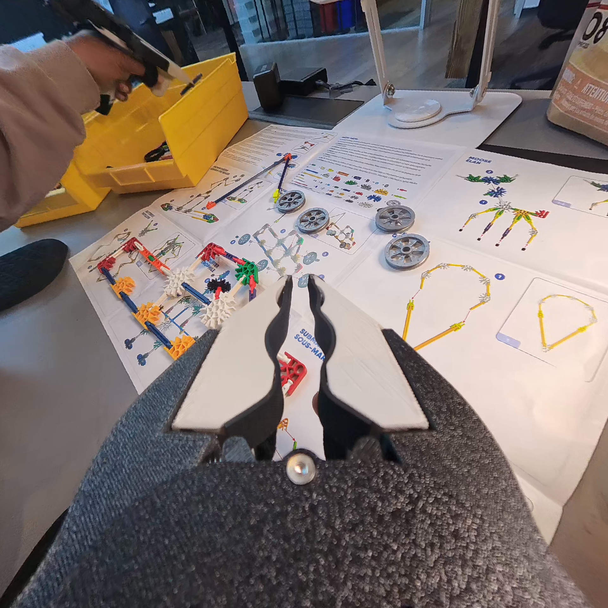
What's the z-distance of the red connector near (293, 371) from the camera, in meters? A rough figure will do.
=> 0.20 meters
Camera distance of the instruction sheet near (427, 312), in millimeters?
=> 201 millimeters
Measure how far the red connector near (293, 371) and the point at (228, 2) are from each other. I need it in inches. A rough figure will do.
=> 269 inches
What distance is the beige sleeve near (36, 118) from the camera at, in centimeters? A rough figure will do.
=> 31 centimeters
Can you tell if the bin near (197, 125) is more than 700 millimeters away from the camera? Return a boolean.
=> false
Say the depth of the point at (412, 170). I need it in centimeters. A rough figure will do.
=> 31 centimeters
